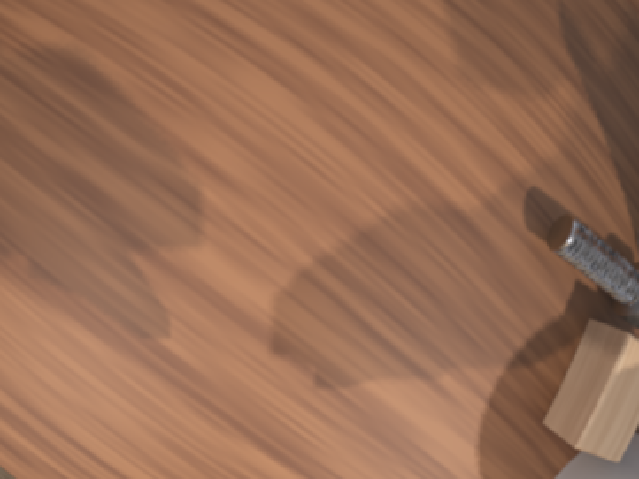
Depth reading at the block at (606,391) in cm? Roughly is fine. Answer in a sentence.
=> It's about 15 cm away.
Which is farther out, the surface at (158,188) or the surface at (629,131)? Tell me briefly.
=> the surface at (629,131)
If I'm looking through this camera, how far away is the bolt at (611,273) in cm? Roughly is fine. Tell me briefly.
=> Roughly 15 cm from the viewpoint.
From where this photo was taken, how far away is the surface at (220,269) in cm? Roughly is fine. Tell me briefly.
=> Roughly 15 cm from the viewpoint.
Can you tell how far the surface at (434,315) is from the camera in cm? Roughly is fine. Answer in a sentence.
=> It's 16 cm away.
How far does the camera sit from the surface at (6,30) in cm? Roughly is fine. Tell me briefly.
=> 14 cm from the camera.
